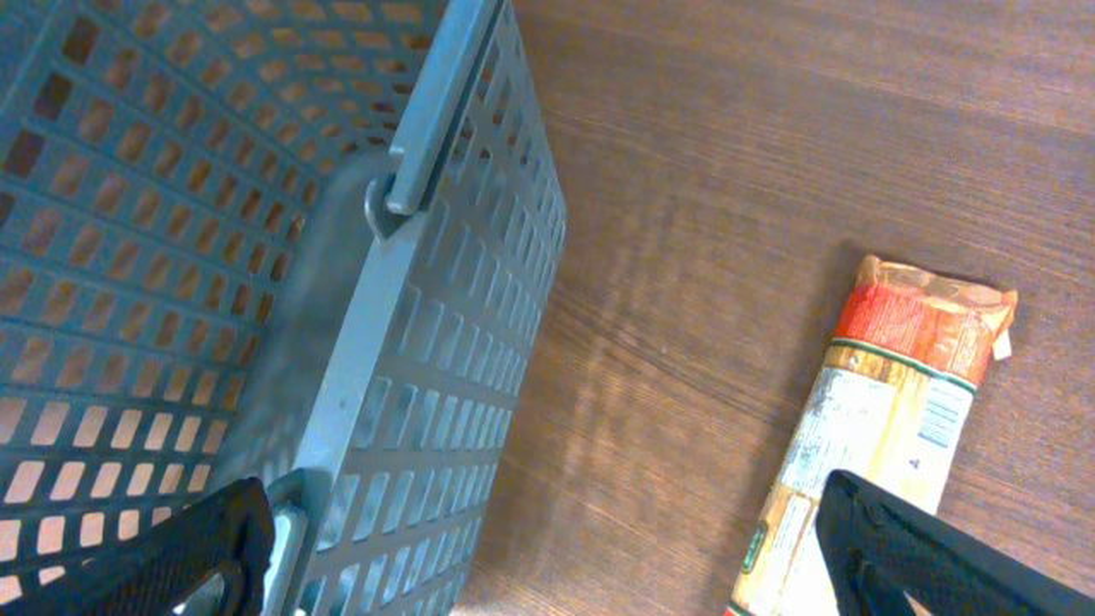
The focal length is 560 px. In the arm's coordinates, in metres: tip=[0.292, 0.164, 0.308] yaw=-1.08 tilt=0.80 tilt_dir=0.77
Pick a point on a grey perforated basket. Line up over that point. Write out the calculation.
Grey perforated basket: pixel (242, 341)
Where the gripper would land: (673, 490)
Gap right in the image ≈ -0.332 m
Gap up in the image ≈ 0.112 m
Image right, in the arm's axes = (cos(yaw), sin(yaw)) = (cos(-1.08), sin(-1.08)) = (0.471, -0.882)
Image up, in the arm's axes = (-sin(yaw), cos(yaw)) = (0.882, 0.471)
Move = gap right * image right + gap up * image up = -0.332 * (0.471, -0.882) + 0.112 * (0.882, 0.471) = (-0.058, 0.346) m
Target = tip + move = (0.292, 0.164) + (-0.058, 0.346) = (0.234, 0.510) m
Distance to move = sqrt((-0.058)^2 + 0.346^2) = 0.351 m
Lined up to begin with (within 0.02 m)? 0.351 >= 0.02, so no
